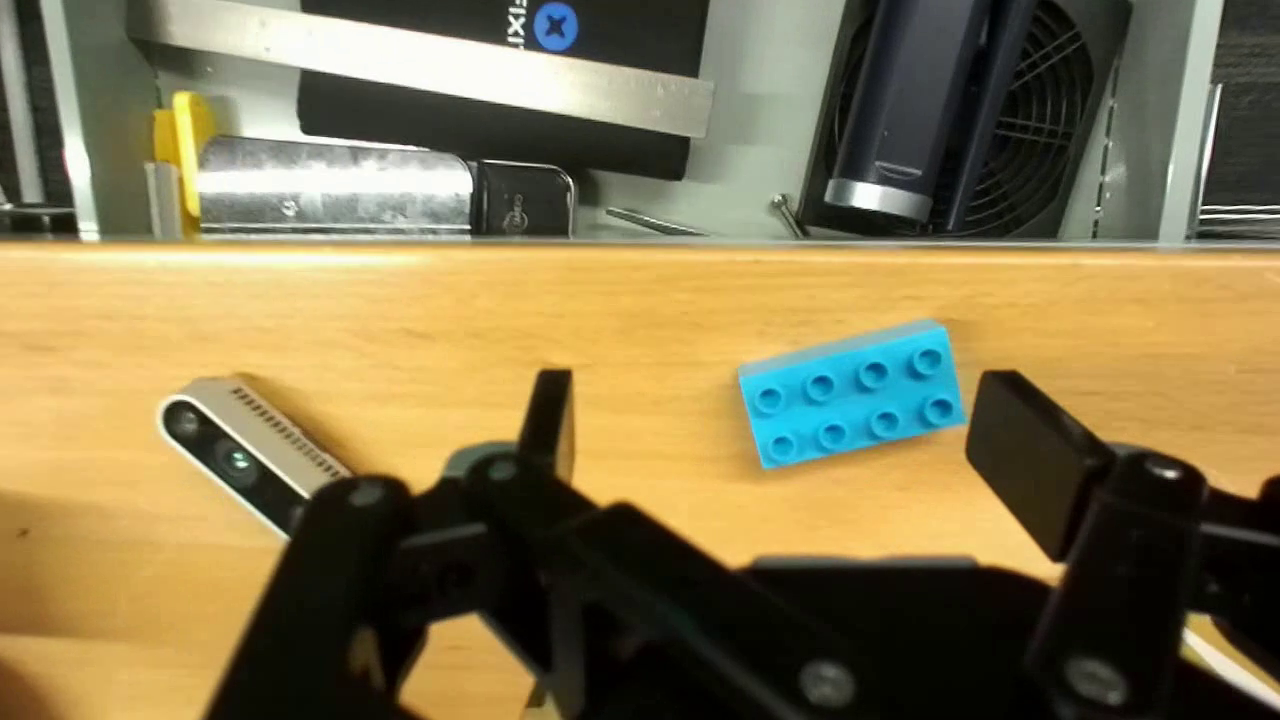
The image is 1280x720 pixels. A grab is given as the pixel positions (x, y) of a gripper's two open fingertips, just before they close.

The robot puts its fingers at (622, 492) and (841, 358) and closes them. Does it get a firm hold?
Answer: No

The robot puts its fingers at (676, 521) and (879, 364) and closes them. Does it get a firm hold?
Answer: No

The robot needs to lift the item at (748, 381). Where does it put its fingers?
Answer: [[826, 310], [863, 464]]

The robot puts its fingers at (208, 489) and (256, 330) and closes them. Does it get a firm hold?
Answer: Yes

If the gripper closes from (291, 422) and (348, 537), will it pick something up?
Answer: No

